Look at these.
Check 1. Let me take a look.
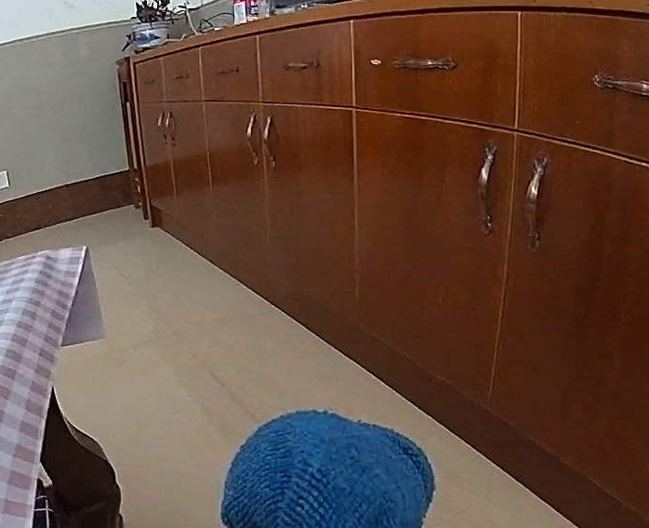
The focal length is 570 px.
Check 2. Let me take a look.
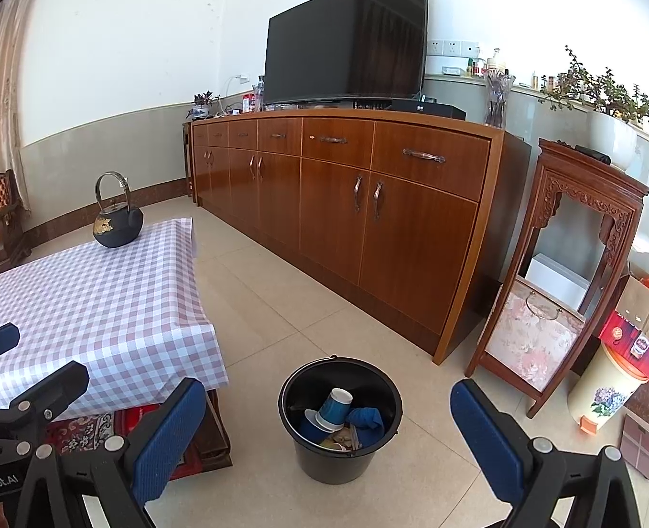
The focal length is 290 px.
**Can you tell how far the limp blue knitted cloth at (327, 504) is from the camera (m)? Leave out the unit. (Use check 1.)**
0.1

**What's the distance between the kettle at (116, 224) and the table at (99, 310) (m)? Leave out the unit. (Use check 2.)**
0.3

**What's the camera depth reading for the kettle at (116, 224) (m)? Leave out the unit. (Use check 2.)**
0.6

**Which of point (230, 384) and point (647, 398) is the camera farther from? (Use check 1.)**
point (230, 384)

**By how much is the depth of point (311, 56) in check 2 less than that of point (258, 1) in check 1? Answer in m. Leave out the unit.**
0.6

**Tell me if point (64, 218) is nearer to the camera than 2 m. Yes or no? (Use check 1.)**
No.

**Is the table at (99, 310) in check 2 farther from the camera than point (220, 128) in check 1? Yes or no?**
No.

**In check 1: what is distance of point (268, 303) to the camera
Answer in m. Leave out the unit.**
1.6

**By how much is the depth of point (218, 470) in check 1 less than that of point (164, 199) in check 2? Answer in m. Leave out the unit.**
1.7

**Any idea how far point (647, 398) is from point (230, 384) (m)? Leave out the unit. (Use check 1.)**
0.8

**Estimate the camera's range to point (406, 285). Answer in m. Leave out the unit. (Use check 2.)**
1.0

